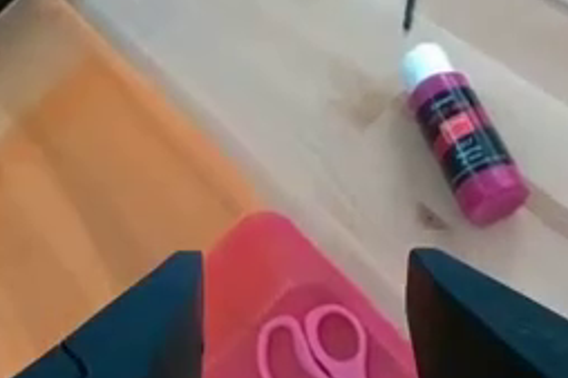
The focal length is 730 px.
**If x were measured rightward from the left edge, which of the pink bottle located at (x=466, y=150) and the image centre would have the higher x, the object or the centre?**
the object

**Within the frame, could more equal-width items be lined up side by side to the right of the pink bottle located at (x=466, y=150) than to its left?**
no

